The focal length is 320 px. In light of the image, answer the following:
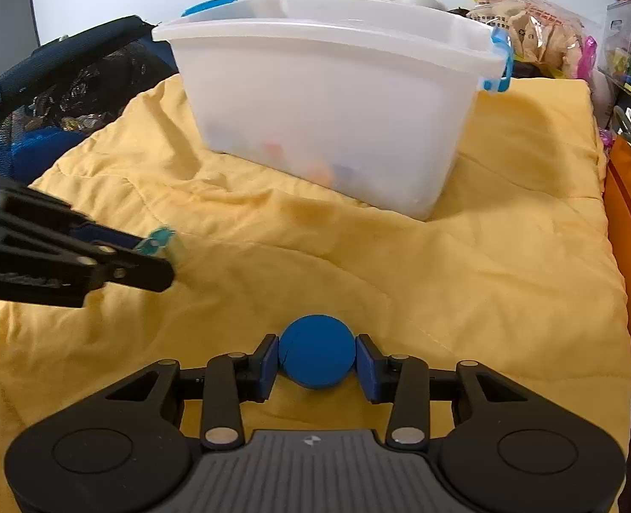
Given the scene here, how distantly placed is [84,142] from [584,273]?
54.4cm

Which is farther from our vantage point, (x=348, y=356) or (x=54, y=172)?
(x=54, y=172)

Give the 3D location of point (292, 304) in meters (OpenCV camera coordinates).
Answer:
(-0.012, 0.026, 0.174)

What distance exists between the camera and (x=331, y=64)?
0.519 feet

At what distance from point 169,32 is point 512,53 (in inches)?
9.45

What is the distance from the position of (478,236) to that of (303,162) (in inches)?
5.64

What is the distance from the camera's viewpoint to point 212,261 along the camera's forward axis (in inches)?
7.65

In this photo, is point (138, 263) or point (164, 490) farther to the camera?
point (138, 263)

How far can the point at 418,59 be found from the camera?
12.4 cm

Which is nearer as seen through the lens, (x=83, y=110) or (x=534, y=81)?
(x=534, y=81)

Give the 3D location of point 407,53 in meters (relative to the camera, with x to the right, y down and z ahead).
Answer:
(0.043, -0.097, 0.124)

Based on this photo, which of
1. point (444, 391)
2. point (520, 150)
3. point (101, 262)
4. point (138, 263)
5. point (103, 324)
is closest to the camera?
point (444, 391)

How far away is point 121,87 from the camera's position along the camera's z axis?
2.530ft

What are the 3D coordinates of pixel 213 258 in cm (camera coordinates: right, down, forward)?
(-6.5, 0.1, 19.6)

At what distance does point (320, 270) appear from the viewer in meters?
0.186

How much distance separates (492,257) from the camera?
7.76 inches

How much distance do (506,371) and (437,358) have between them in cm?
4.2

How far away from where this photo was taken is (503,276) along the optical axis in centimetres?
17.6

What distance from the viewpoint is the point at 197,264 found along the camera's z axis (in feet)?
0.632

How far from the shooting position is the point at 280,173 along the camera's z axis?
0.257 m

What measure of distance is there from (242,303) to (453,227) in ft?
0.516

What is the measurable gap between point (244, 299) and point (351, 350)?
74 mm

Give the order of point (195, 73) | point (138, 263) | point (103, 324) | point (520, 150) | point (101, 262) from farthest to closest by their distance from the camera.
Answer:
1. point (520, 150)
2. point (195, 73)
3. point (103, 324)
4. point (138, 263)
5. point (101, 262)
